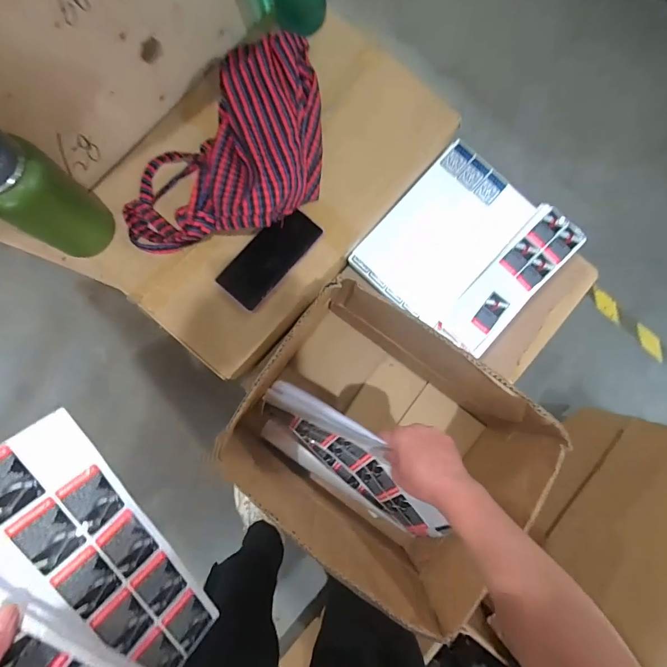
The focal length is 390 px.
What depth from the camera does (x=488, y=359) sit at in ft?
2.226

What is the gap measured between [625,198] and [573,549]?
141.9 centimetres

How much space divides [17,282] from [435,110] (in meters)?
1.227

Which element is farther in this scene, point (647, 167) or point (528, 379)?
point (647, 167)

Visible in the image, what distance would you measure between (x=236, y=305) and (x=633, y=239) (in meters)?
1.663

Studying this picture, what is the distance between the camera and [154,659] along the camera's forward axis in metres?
0.356

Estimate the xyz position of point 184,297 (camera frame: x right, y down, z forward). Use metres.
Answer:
(-0.216, -0.051, 0.570)

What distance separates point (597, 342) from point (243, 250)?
1051mm

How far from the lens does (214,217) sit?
527mm

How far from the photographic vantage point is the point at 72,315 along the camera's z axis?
1.121 metres

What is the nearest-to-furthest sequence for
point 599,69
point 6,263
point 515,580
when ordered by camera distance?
1. point 515,580
2. point 6,263
3. point 599,69

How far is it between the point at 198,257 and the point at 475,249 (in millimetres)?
448

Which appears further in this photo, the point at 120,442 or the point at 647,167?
the point at 647,167

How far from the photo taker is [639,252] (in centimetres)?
152.8

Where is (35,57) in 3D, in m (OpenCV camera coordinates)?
(-0.320, -0.296, 0.424)

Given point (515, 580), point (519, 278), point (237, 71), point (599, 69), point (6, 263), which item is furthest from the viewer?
point (599, 69)

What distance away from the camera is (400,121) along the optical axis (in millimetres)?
574

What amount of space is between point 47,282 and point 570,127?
1.970m

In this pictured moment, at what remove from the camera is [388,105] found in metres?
0.569

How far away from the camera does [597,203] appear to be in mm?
1621

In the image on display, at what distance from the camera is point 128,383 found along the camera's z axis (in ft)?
3.745

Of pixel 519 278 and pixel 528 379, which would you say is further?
pixel 528 379

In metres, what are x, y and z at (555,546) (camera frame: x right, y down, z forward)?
(0.431, 0.414, 0.765)
